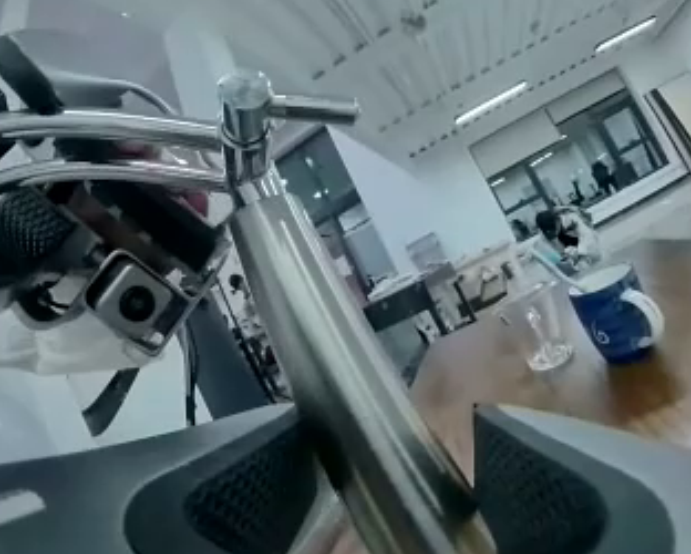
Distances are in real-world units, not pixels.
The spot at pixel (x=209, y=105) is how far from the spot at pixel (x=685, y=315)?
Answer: ~171.8 cm
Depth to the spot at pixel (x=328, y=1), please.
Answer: Approximately 193.0 cm.
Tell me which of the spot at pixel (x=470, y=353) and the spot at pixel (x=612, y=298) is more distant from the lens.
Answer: I think the spot at pixel (x=470, y=353).
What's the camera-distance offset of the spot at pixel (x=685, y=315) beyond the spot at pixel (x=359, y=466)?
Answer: Just about 17.0 cm.
